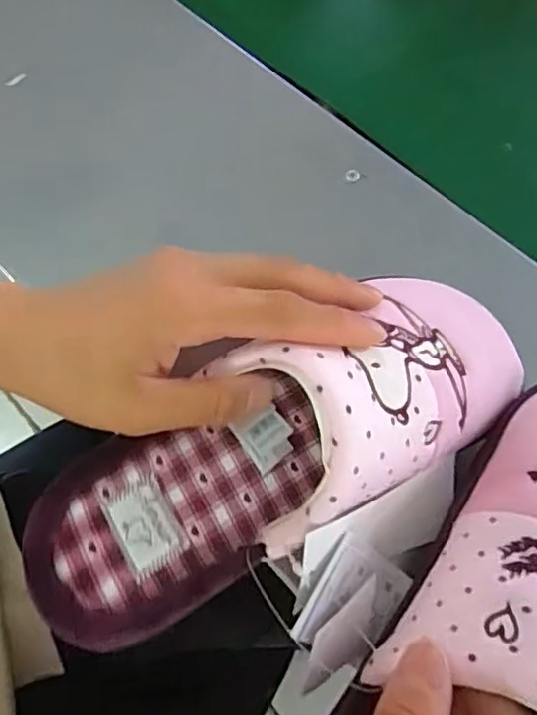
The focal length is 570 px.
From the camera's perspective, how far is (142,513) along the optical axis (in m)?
0.278

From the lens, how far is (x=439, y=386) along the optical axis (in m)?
0.273

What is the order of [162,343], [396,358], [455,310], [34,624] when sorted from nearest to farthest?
1. [162,343]
2. [396,358]
3. [455,310]
4. [34,624]

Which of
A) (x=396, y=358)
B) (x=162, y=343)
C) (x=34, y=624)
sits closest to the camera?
(x=162, y=343)

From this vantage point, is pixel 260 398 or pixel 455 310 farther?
pixel 455 310

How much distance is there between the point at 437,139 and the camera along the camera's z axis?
77.9 centimetres

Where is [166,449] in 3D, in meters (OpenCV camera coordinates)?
(-0.049, 0.039, 0.288)

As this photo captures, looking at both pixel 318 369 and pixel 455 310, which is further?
pixel 455 310

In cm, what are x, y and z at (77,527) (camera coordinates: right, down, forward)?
(-8.4, 7.0, 27.2)

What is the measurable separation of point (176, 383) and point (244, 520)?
73 mm

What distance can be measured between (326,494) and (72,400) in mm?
112

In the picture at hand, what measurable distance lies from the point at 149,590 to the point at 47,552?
47 mm

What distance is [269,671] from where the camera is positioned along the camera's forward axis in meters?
0.438

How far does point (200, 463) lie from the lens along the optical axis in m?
0.288

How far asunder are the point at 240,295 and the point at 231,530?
109mm

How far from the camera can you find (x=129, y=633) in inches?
10.39

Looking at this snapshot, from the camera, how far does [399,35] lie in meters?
0.731

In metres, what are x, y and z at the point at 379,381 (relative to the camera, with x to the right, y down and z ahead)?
(0.048, 0.007, 0.257)

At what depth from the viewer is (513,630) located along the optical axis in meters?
0.237

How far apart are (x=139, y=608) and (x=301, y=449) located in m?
0.096

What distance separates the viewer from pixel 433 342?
0.935 ft

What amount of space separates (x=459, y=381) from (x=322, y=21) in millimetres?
721
